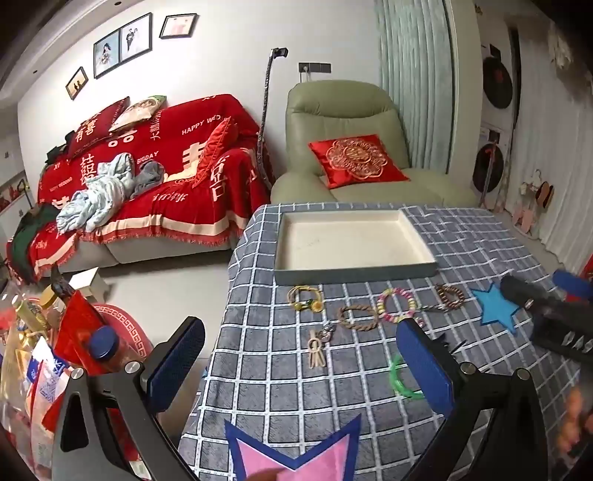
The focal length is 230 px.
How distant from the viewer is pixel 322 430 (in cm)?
19.5

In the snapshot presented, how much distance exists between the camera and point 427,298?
1.101 feet

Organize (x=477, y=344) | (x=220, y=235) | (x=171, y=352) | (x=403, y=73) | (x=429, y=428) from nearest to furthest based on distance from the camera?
(x=171, y=352), (x=429, y=428), (x=477, y=344), (x=220, y=235), (x=403, y=73)

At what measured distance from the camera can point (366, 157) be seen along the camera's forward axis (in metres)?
1.04

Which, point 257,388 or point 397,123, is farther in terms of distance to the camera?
point 397,123

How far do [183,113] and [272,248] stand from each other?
4.785 ft

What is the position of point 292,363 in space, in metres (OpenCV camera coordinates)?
(-0.008, 0.143, 0.272)

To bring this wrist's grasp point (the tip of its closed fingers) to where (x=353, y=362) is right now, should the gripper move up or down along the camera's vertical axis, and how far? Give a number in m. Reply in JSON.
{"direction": "down", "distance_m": 0.105}

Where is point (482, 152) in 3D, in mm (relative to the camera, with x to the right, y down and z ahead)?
(1511, -833, 1292)

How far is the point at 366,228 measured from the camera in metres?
0.51

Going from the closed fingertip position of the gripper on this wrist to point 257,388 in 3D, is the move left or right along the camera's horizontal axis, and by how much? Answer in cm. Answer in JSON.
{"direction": "left", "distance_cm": 5.2}

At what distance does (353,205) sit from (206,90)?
1.61 m

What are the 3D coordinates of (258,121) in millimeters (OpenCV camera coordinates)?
(-323, -1051, 1588)

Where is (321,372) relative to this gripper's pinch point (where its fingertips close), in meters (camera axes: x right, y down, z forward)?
(0.028, 0.115, 0.127)

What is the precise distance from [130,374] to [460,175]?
5.566 ft

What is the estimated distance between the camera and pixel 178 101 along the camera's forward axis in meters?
1.35

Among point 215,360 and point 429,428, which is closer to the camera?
point 429,428

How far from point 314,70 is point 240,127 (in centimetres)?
77.4

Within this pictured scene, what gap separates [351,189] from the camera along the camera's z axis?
95.4 cm

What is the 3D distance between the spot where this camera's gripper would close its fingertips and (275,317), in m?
0.22

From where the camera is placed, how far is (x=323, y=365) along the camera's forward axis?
265 mm

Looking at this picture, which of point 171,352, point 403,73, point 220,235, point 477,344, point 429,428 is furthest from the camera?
point 403,73

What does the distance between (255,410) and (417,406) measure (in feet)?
0.64

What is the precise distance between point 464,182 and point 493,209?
101.2cm

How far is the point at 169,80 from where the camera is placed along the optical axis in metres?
1.23

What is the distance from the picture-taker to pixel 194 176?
4.036 ft
